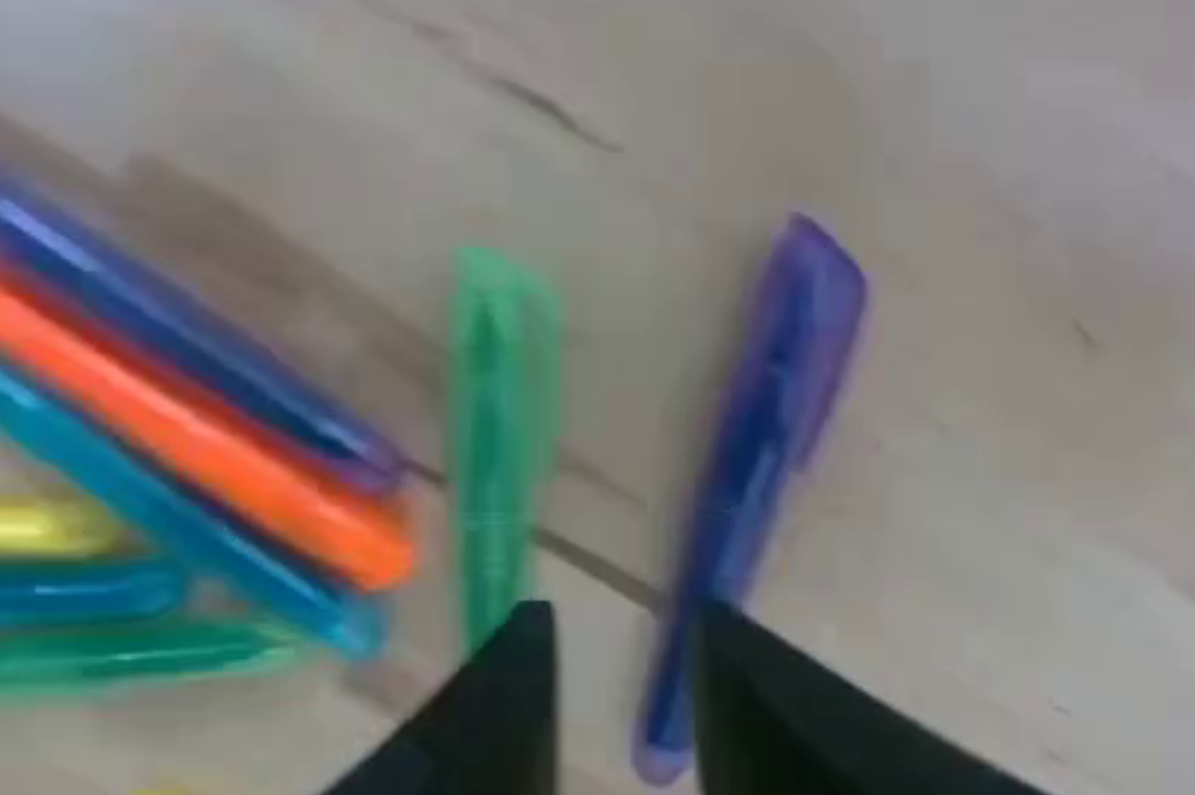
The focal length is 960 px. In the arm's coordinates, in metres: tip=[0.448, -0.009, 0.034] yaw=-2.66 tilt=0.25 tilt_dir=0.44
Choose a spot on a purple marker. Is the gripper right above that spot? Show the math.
Purple marker: at (746, 496)
Where the gripper would land: (681, 530)
Offset right in the image: about 0.009 m
Offset up in the image: about 0.007 m
Image right, in the arm's axes = (cos(yaw), sin(yaw)) = (cos(-2.66), sin(-2.66)) = (-0.886, -0.463)
Image up, in the arm's axes = (-sin(yaw), cos(yaw)) = (0.463, -0.886)
Move = offset right * image right + offset up * image up = 0.009 * (-0.886, -0.463) + 0.007 * (0.463, -0.886) = (-0.005, -0.010) m
New position = tip + move = (0.448, -0.009) + (-0.005, -0.010) = (0.443, -0.019) m
Length of the move = sqrt((-0.005)^2 + (-0.010)^2) = 0.011 m
Lined up (within 0.02 m)? 0.011 < 0.02, so yes
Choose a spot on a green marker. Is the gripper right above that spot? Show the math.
Green marker: at (493, 434)
Where the gripper would land: (681, 530)
Offset right in the image: about -0.028 m
Offset up in the image: about 0.013 m
Image right, in the arm's axes = (cos(yaw), sin(yaw)) = (cos(-2.66), sin(-2.66)) = (-0.886, -0.463)
Image up, in the arm's axes = (-sin(yaw), cos(yaw)) = (0.463, -0.886)
Move = offset right * image right + offset up * image up = -0.028 * (-0.886, -0.463) + 0.013 * (0.463, -0.886) = (0.031, 0.001) m
New position = tip + move = (0.448, -0.009) + (0.031, 0.001) = (0.479, -0.008) m
Length of the move = sqrt(0.031^2 + 0.001^2) = 0.031 m
Lined up (within 0.02 m)? 0.031 >= 0.02, so no
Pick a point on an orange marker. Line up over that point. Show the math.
Orange marker: at (172, 422)
Where the gripper would land: (681, 530)
Offset right in the image: about -0.076 m
Offset up in the image: about 0.014 m
Image right, in the arm's axes = (cos(yaw), sin(yaw)) = (cos(-2.66), sin(-2.66)) = (-0.886, -0.463)
Image up, in the arm's axes = (-sin(yaw), cos(yaw)) = (0.463, -0.886)
Move = offset right * image right + offset up * image up = -0.076 * (-0.886, -0.463) + 0.014 * (0.463, -0.886) = (0.074, 0.023) m
New position = tip + move = (0.448, -0.009) + (0.074, 0.023) = (0.522, 0.014) m
Length of the move = sqrt(0.074^2 + 0.023^2) = 0.077 m
Lined up to begin with (within 0.02 m)? 0.077 >= 0.02, so no
